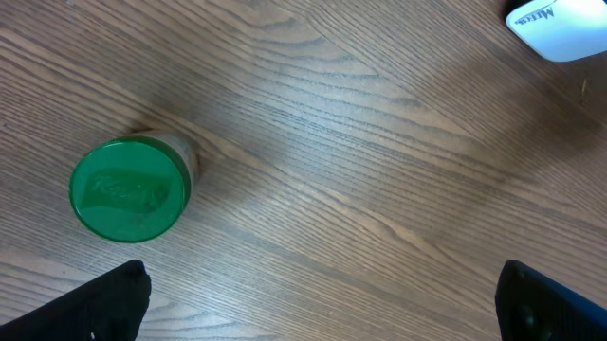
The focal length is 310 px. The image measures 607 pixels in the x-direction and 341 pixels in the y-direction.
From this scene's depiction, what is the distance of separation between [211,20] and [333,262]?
256 mm

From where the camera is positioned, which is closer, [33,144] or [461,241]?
[33,144]

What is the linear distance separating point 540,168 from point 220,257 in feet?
1.219

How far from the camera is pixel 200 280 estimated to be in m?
0.296

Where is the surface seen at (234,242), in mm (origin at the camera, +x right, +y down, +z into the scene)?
(-67, 69, 296)

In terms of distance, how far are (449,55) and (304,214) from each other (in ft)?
0.701

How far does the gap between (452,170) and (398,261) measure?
11.6 cm

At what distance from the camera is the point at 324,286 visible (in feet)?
1.071

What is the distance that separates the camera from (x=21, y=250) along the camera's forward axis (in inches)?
10.16

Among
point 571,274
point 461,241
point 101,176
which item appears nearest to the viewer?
point 101,176

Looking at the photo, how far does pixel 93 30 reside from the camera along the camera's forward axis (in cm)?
23.8

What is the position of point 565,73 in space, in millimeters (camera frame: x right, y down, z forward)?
(289, -109, 338)

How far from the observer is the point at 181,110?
26.3 cm

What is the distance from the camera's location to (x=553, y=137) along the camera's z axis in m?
0.352

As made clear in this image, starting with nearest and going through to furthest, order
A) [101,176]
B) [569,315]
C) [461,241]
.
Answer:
[569,315] → [101,176] → [461,241]

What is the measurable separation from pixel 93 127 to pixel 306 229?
20.8 centimetres

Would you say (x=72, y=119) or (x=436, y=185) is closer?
(x=72, y=119)

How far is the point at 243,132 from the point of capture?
277 millimetres

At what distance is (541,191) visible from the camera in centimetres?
36.3

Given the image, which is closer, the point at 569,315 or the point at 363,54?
the point at 569,315

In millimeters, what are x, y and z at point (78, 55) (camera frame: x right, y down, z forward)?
(-178, -91, 239)

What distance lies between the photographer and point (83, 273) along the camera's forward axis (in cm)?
27.3

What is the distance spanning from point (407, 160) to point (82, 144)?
0.297m
